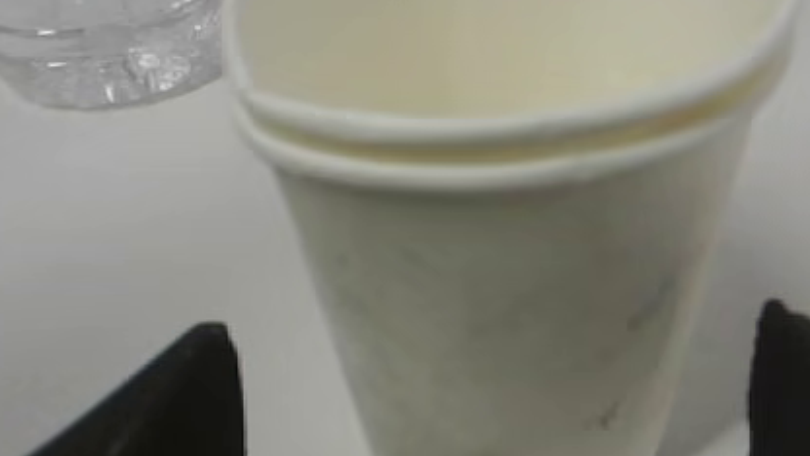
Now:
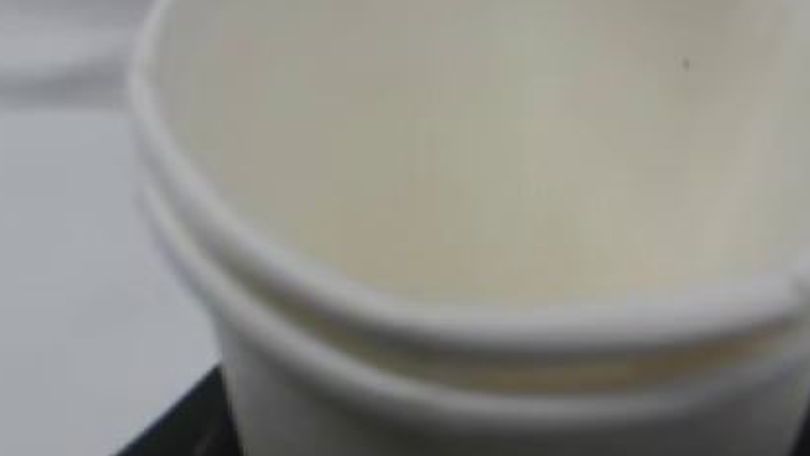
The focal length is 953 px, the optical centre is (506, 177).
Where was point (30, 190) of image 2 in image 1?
out of view
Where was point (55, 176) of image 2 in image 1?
out of view
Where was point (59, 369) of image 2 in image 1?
out of view
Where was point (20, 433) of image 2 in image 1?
out of view
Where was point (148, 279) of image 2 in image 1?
out of view
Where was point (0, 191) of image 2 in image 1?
out of view
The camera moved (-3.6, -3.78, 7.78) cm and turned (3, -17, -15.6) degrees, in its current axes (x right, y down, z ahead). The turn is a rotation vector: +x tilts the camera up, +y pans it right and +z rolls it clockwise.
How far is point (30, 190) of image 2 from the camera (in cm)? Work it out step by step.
In image 1: out of view, so can't triangulate
Depth by eye ≈ 21.9 cm
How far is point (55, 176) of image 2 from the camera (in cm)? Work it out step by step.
In image 1: out of view, so can't triangulate
Depth by eye ≈ 22.3 cm
